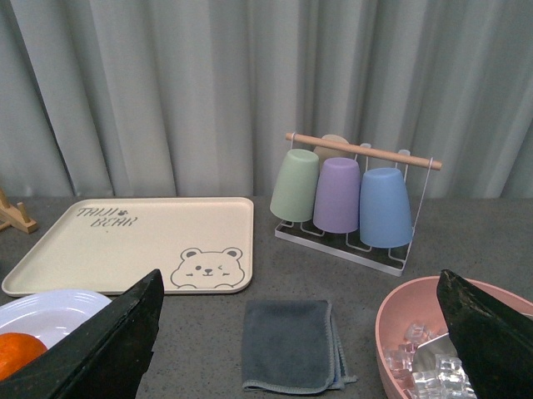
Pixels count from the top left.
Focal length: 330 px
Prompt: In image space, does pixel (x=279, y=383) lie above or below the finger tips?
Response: Below.

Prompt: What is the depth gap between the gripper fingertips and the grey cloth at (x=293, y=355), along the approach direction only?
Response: ~7.1 inches.

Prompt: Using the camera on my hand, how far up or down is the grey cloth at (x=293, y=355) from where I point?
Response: Down 11.5 inches.

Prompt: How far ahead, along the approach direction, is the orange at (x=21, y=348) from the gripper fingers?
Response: ~5.9 inches.

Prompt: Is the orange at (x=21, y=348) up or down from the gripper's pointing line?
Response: Down.

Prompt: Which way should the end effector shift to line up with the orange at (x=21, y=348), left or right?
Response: Left.

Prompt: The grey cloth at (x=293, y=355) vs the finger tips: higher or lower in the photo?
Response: Lower.

